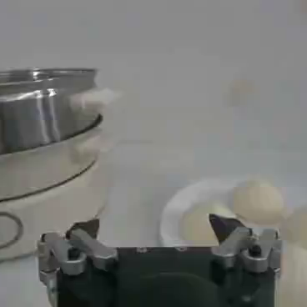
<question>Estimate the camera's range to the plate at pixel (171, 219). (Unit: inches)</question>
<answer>About 15.0 inches.</answer>
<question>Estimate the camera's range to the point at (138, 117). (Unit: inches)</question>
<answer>About 29.1 inches.</answer>
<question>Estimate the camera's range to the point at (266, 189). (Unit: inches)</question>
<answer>About 17.2 inches.</answer>
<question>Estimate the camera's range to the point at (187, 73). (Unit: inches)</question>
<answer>About 26.8 inches.</answer>
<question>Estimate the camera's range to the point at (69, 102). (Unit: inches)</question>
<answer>About 13.2 inches.</answer>
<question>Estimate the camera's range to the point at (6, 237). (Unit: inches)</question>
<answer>About 12.7 inches.</answer>
